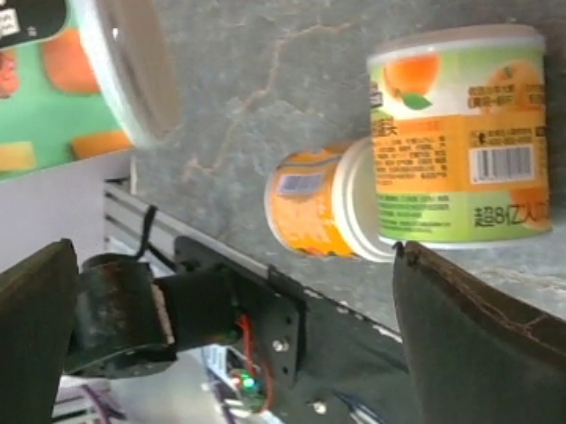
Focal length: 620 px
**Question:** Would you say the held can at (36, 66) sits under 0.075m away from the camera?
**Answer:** no

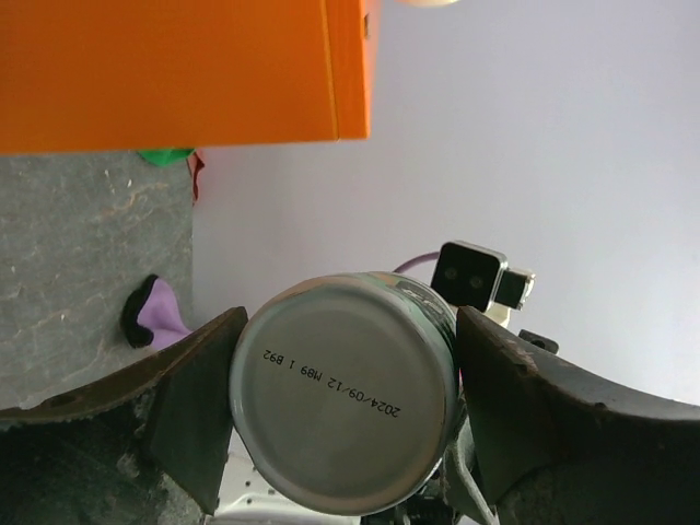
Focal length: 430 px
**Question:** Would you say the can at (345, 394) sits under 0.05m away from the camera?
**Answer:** no

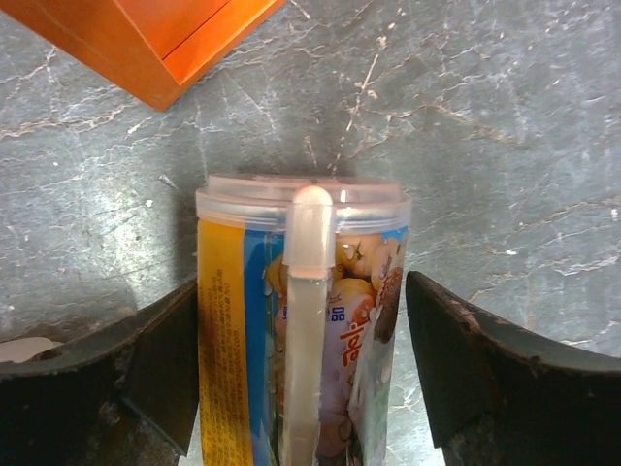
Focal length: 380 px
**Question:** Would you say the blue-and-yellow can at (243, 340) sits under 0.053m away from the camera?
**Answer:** no

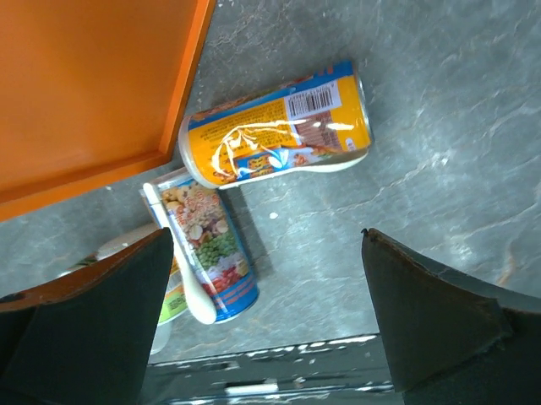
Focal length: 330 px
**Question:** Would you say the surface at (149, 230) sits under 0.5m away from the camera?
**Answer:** yes

